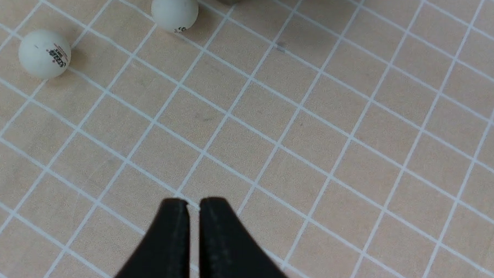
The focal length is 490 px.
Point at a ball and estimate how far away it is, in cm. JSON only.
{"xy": [45, 48], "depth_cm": 38.0}
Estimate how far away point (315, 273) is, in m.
0.37
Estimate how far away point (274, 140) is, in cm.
40.7
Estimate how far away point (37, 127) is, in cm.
39.7
